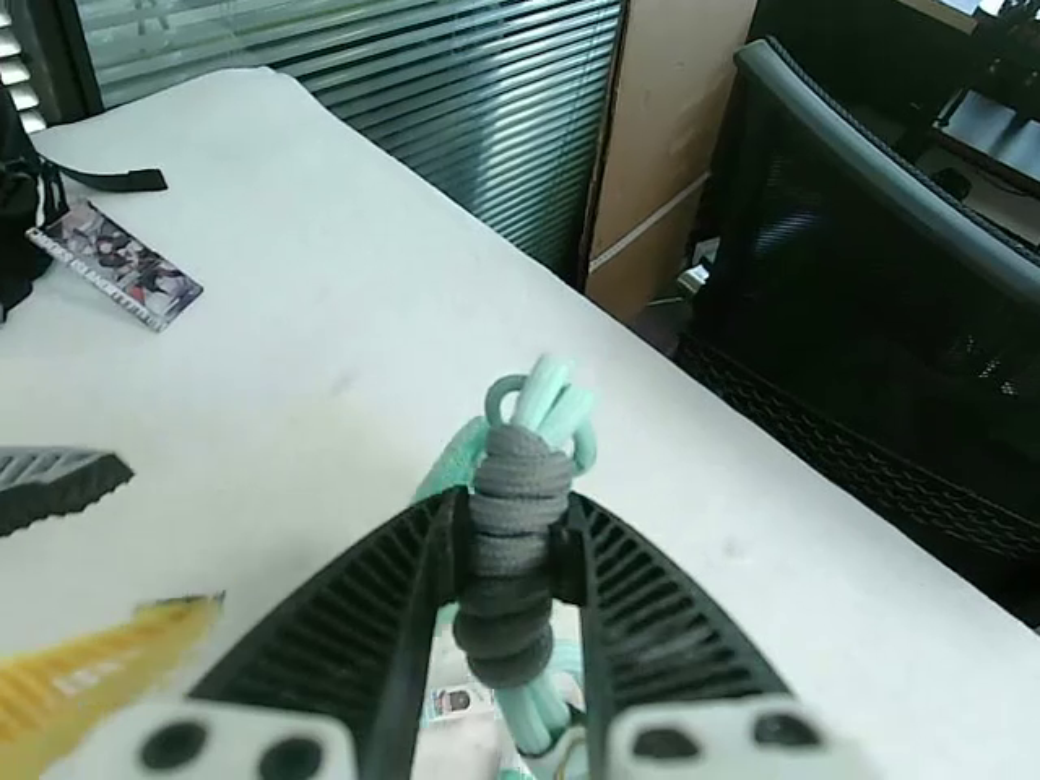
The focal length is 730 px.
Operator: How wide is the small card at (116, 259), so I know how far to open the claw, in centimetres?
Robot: 4.4 centimetres
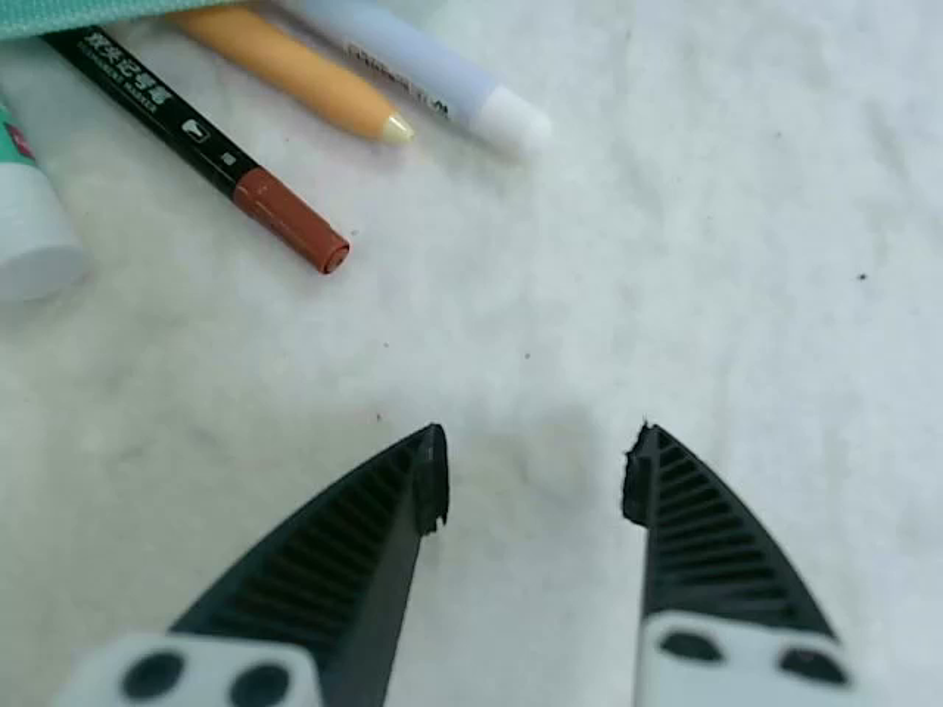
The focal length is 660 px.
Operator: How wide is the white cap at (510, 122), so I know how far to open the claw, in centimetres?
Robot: 1.7 centimetres
